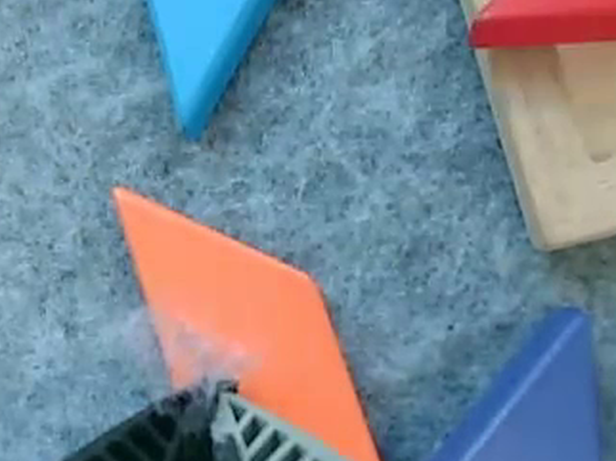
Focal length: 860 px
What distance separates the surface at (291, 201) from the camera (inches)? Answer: 5 in
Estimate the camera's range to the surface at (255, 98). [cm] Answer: 14 cm
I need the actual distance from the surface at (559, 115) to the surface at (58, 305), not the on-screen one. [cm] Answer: 8 cm
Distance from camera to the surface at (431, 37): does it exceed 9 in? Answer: No
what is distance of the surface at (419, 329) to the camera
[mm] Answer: 134 mm
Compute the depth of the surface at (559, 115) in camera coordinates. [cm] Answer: 13 cm
